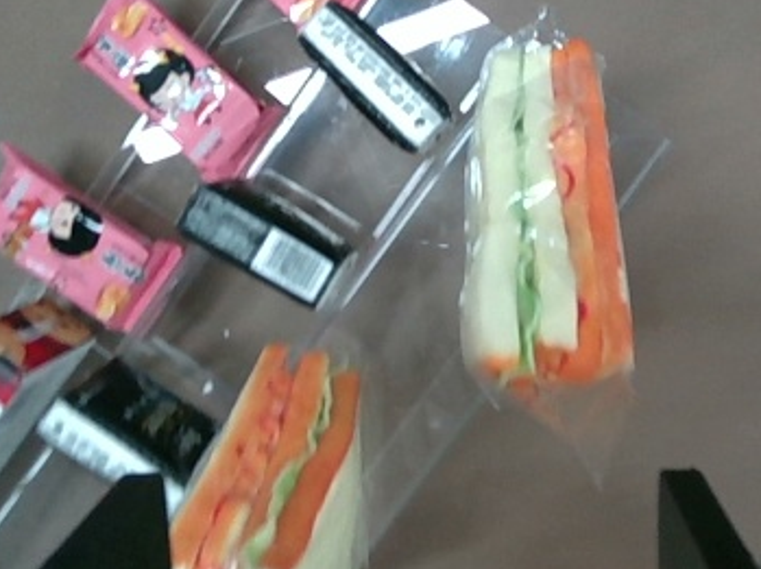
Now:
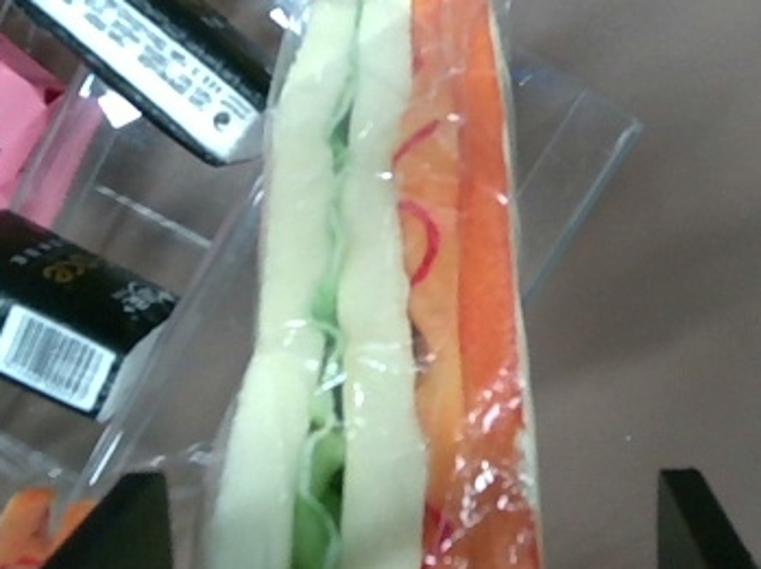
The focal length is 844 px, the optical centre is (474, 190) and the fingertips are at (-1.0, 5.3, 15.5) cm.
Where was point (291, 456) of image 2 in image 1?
[512, 267]
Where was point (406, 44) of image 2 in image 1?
[550, 82]
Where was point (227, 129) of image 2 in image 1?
[422, 128]
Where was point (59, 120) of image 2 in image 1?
[280, 123]
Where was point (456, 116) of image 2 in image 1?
[582, 121]
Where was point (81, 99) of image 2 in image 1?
[301, 108]
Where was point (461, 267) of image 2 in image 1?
[587, 193]
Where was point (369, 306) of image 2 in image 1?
[541, 208]
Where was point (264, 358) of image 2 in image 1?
[492, 226]
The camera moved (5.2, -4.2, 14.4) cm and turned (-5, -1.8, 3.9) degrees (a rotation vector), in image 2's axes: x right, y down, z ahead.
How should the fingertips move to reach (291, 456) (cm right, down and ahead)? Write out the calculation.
In image 1: (512, 267)
Lens distortion: small
Corrected for the turn = (512, 267) rotated by (5, 1.8, -3.9) degrees = (541, 190)
Disparity in y = 190 − 456 = -266 px
Pixels from centre = 190 − 190 = 0 px
Depth = (focal length × move down − pixels from centre × move ahead) ÷ disparity = (844 × (-4.2) − 0 × 14.4) ÷ (-266) = (-3544.8 − 0) ÷ (-266) = -3544.8 ÷ (-266) = 13.3 cm
Right of the camera = (x − centre x) × depth ÷ focal length = (291 − 474) × 13.3 ÷ 844 = -2.9 cm
Down from the camera = (y − centre y) × depth ÷ focal length = (456 − 190) × 13.3 ÷ 844 = 4.2 cm
From the fingertips = (right, down, depth) − fingertips = (-2.9, 4.2, 13.3) − (-1.0, 5.3, 15.5) = (-1.9, -1.1, -2.2) cm
Is that point where the fingertips would close? maybe
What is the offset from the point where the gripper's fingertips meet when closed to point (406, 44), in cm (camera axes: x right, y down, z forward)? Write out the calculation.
In image 1: (550, 82)
Lens distortion: small
Corrected for the turn = (550, 82) rotated by (5, 1.8, -3.9) degrees = (568, 0)
Disparity in x = 568 − 406 = 162 px
Pixels from centre = 568 − 474 = 94 px
Depth = (focal length × move right − pixels from centre × move ahead) ÷ disparity = (844 × 5.2 − 94 × 14.4) ÷ 162 = (4388.8 − 1353.6) ÷ 162 = 3035.2 ÷ 162 = 18.7 cm
Right of the camera = (x − centre x) × depth ÷ focal length = (406 − 474) × 18.7 ÷ 844 = -1.5 cm
Down from the camera = (y − centre y) × depth ÷ focal length = (44 − 190) × 18.7 ÷ 844 = -3.2 cm
From the fingertips = (right, down, depth) − fingertips = (-1.5, -3.2, 18.7) − (-1.0, 5.3, 15.5) = (-0.5, -8.5, 3.2) cm
Is that point where the fingertips would close? no
